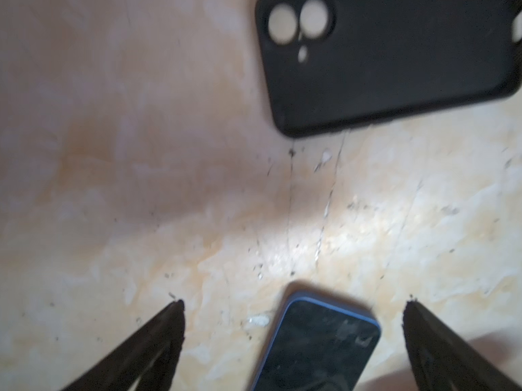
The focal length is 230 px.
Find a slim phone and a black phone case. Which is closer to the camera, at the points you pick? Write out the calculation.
Slim phone: pixel (326, 334), depth: about 15.7 cm
Black phone case: pixel (416, 49), depth: about 13.3 cm
Depths: 13.3 < 15.7
Answer: black phone case
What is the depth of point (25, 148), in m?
0.134
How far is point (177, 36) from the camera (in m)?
0.126
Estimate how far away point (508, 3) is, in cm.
13.1
